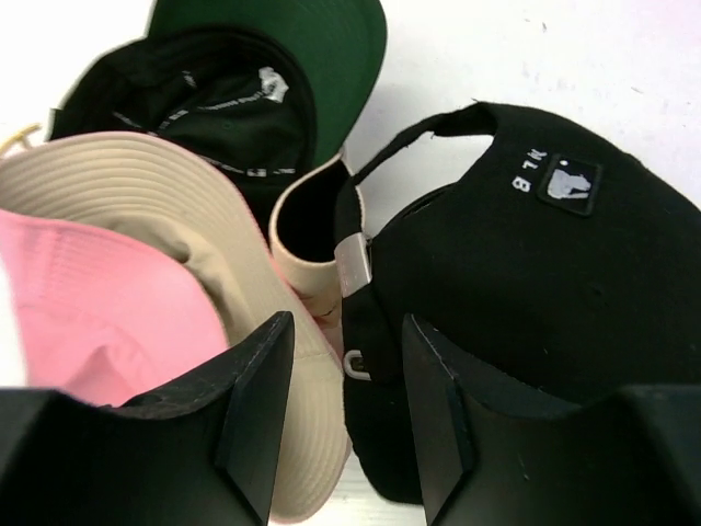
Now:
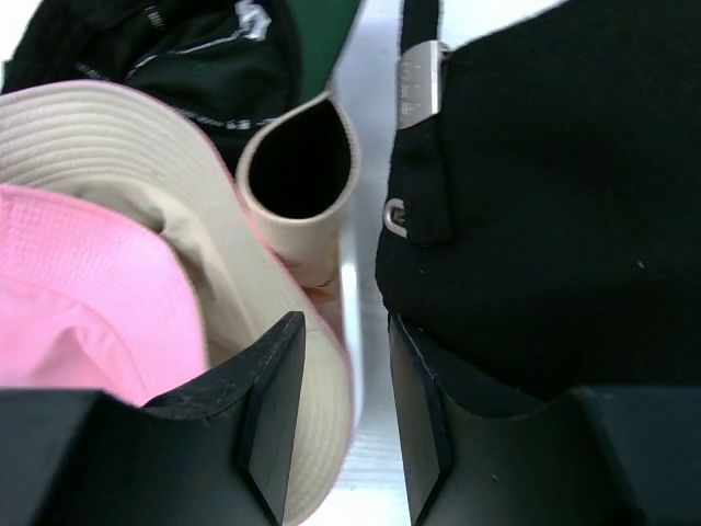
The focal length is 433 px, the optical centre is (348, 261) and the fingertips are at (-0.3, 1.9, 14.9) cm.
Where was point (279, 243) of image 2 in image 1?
[298, 280]
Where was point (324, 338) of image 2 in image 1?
[330, 360]
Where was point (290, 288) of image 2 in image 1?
[303, 317]
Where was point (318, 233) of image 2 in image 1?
[330, 274]
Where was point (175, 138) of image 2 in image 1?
[207, 185]
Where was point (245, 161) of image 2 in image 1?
[275, 214]
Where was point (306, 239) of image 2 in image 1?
[320, 278]
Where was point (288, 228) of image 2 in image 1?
[308, 269]
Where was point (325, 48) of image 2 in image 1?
[338, 119]
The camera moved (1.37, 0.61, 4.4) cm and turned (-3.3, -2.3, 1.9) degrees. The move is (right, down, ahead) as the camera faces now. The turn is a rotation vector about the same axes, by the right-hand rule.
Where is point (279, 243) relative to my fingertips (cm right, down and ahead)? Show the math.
Match in image 1: (298, 280)
Lens distortion: small
Without the rotation = (298, 280) rotated by (3.3, 2.3, -1.9) degrees = (316, 256)
Parallax in x = 316 - 279 = 37 px
Pixels from centre = 316 - 348 = -32 px
Depth = (focal length · move right - pixels from centre · move ahead) / parallax = (433 · 1.37 - (-32) · 4.4) / 37 = (593.21 - (-140.8)) / 37 = 734.01 / 37 = 19.8 cm
Right of the camera = (x - centre x) · depth / focal length = (279 - 348) · 19.8 / 433 = -3.2 cm
Down from the camera = (y - centre y) · depth / focal length = (243 - 261) · 19.8 / 433 = -0.8 cm
From the fingertips = (right, down, depth) - fingertips = (-3.2, -0.8, 19.8) - (-0.3, 1.9, 14.9) = (-2.9, -2.7, 4.9) cm
If I closed now, would that point be between the fingertips? no
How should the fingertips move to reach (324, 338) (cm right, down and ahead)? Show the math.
Match in image 1: (330, 360)
Lens distortion: small
Without the rotation = (330, 360) rotated by (3.3, 2.3, -1.9) degrees = (350, 334)
Parallax in x = 350 - 324 = 26 px
Pixels from centre = 350 - 348 = 2 px
Depth = (focal length · move right - pixels from centre · move ahead) / parallax = (433 · 1.37 - 2 · 4.4) / 26 = (593.21 - 8.8) / 26 = 584.41 / 26 = 22.5 cm
Right of the camera = (x - centre x) · depth / focal length = (324 - 348) · 22.5 / 433 = -1.2 cm
Down from the camera = (y - centre y) · depth / focal length = (338 - 261) · 22.5 / 433 = 4.0 cm
From the fingertips = (right, down, depth) - fingertips = (-1.2, 4.0, 22.5) - (-0.3, 1.9, 14.9) = (-0.9, 2.1, 7.6) cm
If I closed now, would that point be between the fingertips? no
